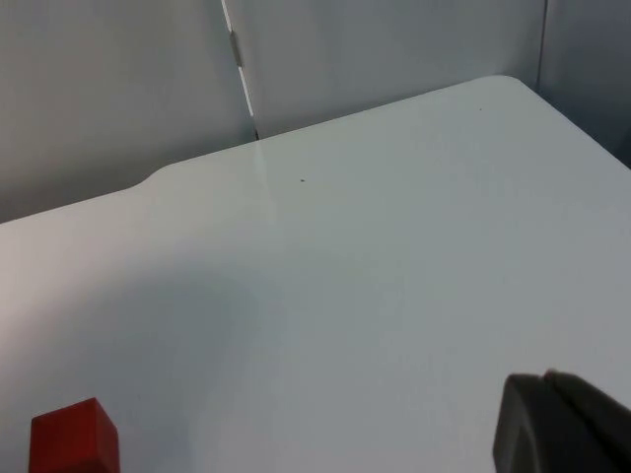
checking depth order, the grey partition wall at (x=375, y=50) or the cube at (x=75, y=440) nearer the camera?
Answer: The cube
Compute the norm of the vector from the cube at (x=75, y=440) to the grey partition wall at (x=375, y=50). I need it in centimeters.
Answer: About 57.3 cm
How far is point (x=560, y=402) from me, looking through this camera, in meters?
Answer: About 0.104 m
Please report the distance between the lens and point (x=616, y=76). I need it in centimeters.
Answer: About 81.8 cm
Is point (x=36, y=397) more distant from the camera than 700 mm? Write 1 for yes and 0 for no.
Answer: 0
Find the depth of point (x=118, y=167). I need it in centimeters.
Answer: About 79.1 cm
